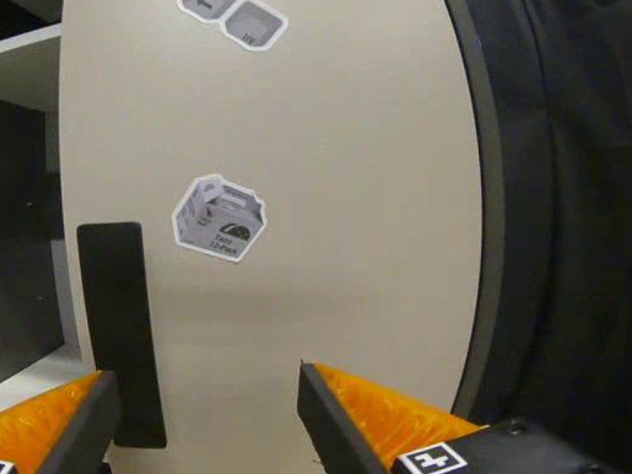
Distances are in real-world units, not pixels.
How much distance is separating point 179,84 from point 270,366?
20.4cm

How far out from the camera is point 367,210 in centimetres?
23.1

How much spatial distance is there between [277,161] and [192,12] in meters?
0.120

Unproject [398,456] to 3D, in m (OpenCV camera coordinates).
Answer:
(0.025, 0.060, 0.082)

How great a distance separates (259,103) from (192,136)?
45 millimetres

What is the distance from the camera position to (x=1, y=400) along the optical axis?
0.324 m

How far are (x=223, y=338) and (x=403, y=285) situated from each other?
11.5 cm

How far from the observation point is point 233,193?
217mm

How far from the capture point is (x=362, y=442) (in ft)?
0.315

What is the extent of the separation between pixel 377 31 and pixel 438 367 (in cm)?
25.3

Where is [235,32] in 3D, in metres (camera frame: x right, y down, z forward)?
(-0.041, -0.139, 0.204)

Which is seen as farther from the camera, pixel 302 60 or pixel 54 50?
pixel 54 50

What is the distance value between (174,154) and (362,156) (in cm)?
11.0

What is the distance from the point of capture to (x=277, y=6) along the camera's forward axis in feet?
0.674

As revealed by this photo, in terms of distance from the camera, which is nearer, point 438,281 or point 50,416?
point 50,416

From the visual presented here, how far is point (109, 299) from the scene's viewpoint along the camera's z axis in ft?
0.656

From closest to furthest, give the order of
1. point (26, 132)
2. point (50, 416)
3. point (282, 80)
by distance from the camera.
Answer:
point (50, 416) → point (282, 80) → point (26, 132)

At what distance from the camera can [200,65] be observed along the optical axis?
203 millimetres

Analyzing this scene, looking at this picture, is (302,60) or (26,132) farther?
(26,132)

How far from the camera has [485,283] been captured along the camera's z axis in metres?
0.250

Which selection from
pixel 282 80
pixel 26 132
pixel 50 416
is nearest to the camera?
pixel 50 416

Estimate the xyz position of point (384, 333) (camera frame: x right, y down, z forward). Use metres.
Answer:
(0.047, 0.070, 0.246)

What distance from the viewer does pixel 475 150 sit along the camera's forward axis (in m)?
0.236
